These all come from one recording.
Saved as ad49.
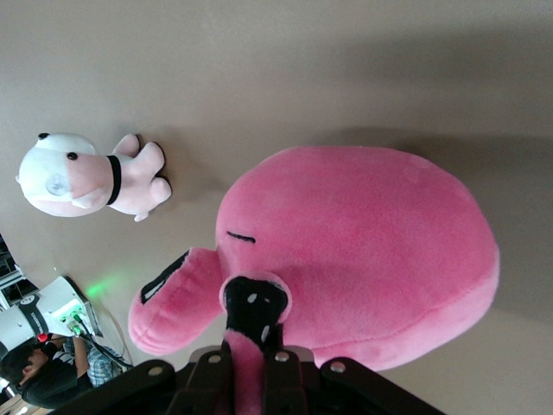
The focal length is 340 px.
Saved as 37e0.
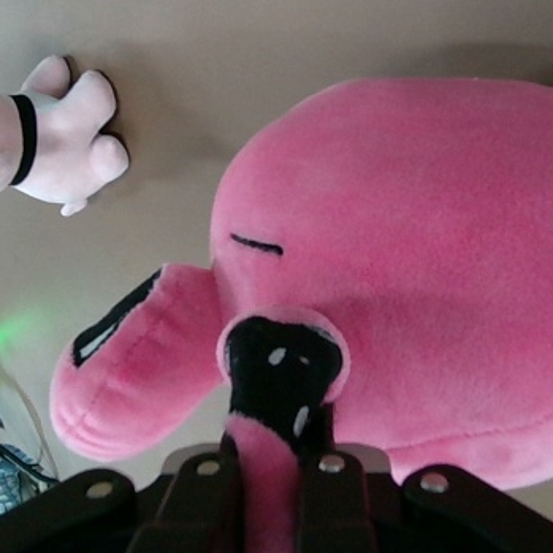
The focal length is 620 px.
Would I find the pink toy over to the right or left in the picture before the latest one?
Right
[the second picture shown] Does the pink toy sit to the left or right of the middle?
Right
